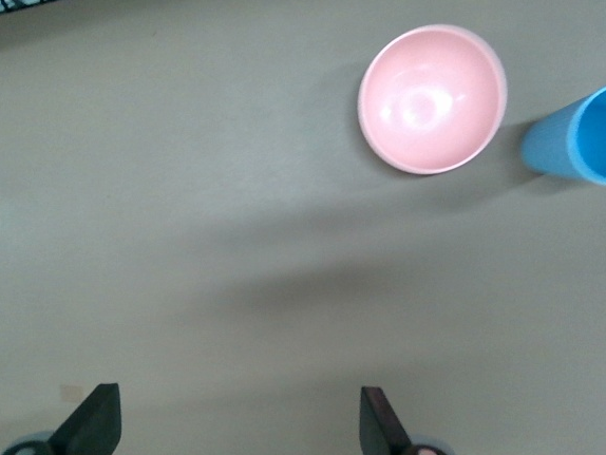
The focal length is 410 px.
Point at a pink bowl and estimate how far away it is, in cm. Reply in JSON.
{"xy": [433, 91], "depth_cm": 42.3}
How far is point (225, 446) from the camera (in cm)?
52.0
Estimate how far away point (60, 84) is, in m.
0.464
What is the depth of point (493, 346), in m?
0.475
